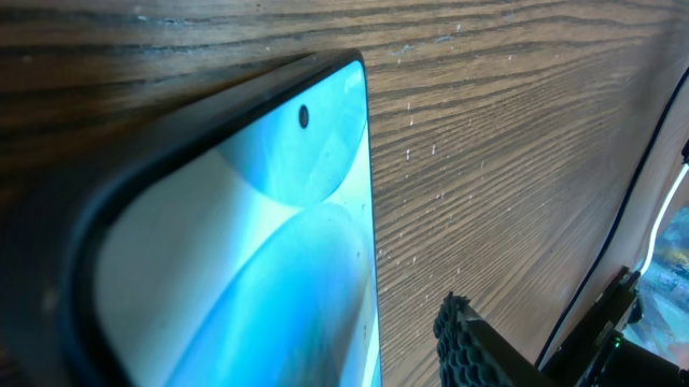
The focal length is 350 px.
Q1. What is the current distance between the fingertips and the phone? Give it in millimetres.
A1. approximately 42 mm

